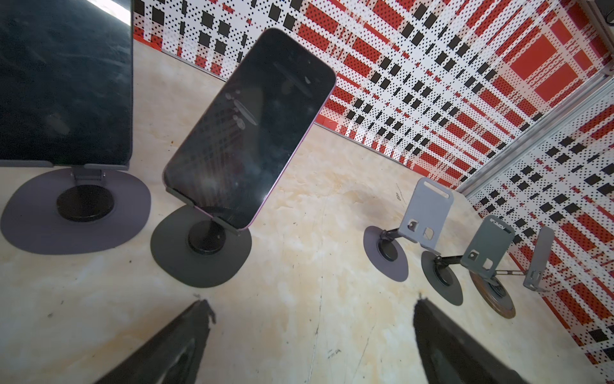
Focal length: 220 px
Judging by the image, how wide do you think the larger phone near (224, 168) is? No need to be exact. Say it as you would aloud.
Three inches

